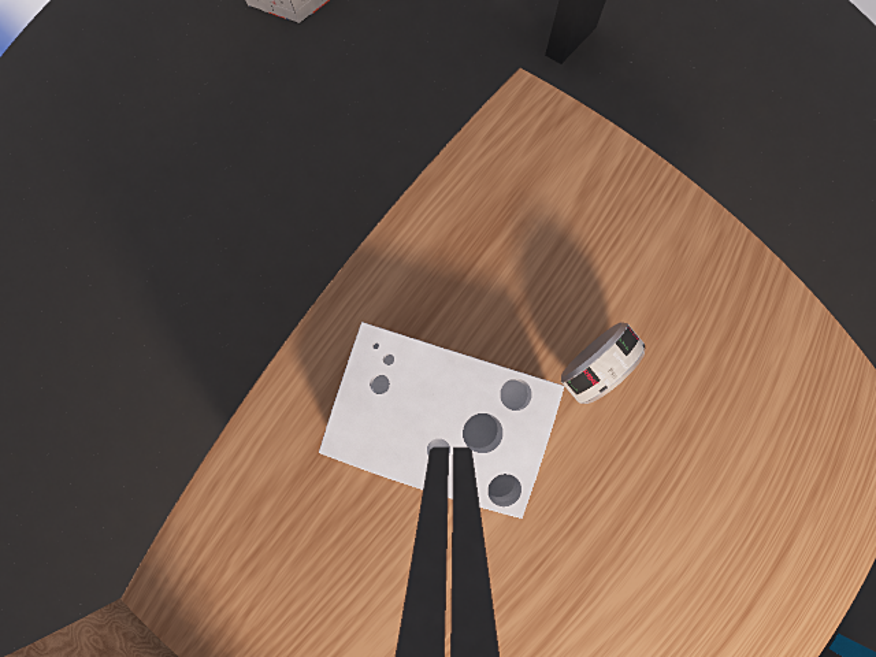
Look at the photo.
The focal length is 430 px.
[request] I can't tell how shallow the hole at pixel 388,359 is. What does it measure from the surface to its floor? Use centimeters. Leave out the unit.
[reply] 1
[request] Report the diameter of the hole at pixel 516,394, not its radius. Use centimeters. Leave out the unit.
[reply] 3
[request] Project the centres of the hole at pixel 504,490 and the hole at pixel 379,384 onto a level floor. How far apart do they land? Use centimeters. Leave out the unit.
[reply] 14
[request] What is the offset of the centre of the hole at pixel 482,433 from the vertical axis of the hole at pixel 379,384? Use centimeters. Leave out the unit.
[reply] 10
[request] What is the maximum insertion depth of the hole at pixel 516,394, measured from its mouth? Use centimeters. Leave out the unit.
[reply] 2
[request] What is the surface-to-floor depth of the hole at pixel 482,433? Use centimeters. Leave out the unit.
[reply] 4
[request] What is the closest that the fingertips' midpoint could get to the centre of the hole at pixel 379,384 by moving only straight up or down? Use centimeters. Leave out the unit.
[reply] 7
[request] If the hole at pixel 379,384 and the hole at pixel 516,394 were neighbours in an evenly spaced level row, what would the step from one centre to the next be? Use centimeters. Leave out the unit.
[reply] 12
